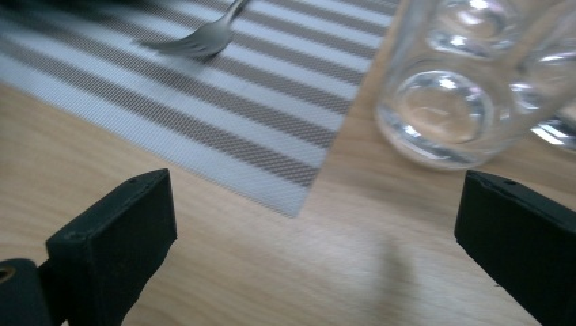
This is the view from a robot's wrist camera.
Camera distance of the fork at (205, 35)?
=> 7.1 inches.
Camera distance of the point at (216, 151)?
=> 5.6 inches.
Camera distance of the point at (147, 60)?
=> 6.7 inches.
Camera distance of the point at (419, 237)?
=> 4.8 inches.
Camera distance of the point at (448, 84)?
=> 6.2 inches.
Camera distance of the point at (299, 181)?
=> 5.3 inches.
